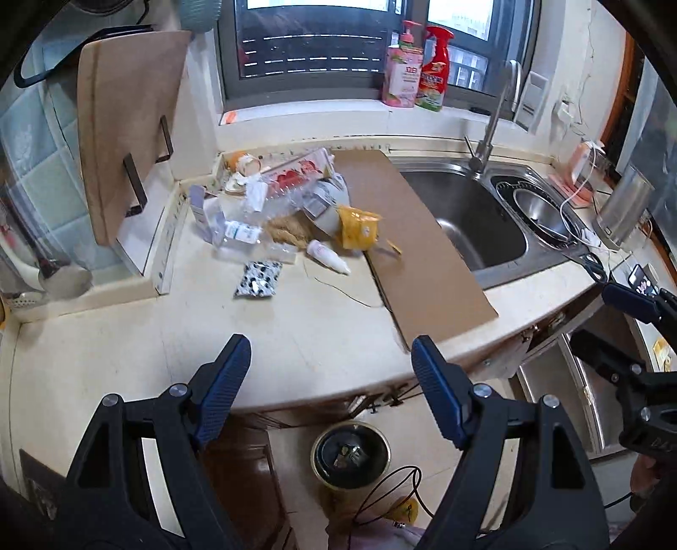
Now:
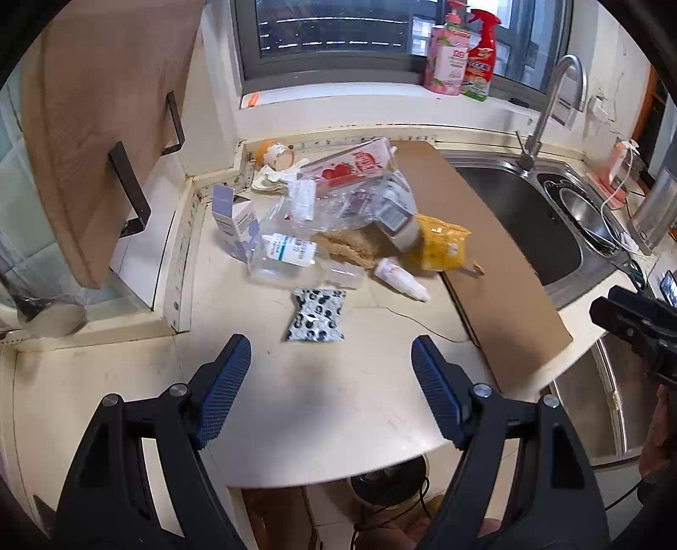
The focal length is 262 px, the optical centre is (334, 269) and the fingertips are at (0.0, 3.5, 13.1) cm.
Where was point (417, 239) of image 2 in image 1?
[338, 224]
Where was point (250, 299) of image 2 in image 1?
[214, 270]
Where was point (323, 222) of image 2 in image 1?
[269, 213]
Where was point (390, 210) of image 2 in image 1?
[315, 202]
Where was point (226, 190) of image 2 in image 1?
[199, 188]
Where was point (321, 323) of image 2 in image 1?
[260, 284]
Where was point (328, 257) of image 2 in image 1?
[271, 239]
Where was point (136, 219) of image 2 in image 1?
[137, 206]
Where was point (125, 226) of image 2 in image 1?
[129, 210]
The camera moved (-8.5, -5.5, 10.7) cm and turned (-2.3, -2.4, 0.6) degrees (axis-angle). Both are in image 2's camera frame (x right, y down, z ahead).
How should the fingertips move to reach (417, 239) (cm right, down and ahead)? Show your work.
Same point in image 1: (338, 224)
Lens distortion: small
Without the rotation = (338, 224) rotated by (2.3, 2.4, -0.6) degrees = (349, 213)
Shift in x = 349 - 417 = -68 px
Pixels from centre = 349 - 334 = 15 px
Depth = (focal length × move right - pixels from centre × move ahead) / shift = (262 × (-8.5) - 15 × 10.7) / (-68) = (-2227 - 160.5) / (-68) = -2387.5 / (-68) = 35.1 cm
Right of the camera ≈ 11.6 cm
Down from the camera ≈ -4.2 cm
From the fingertips = (right, down, depth) - fingertips = (11.6, -4.2, 35.1) - (0.0, 3.5, 13.1) = (11.6, -7.7, 22.0) cm
Would the fingertips close on that exact spot? no
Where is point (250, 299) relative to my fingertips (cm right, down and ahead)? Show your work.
Same point in image 1: (214, 270)
Lens distortion: small
Without the rotation = (214, 270) rotated by (2.3, 2.4, -0.6) degrees = (227, 261)
Shift in y = 261 - 299 = -38 px
Pixels from centre = 261 - 269 = -8 px
Depth = (focal length × move down - pixels from centre × move ahead) / shift = (262 × (-5.5) - (-8) × 10.7) / (-38) = (-1441 - (-85.6)) / (-38) = -1355.4 / (-38) = 35.7 cm
Right of the camera ≈ -11.9 cm
Down from the camera ≈ 4.3 cm
From the fingertips = (right, down, depth) - fingertips = (-11.9, 4.3, 35.7) - (0.0, 3.5, 13.1) = (-11.9, 0.8, 22.6) cm
Would the fingertips close on that exact spot? no
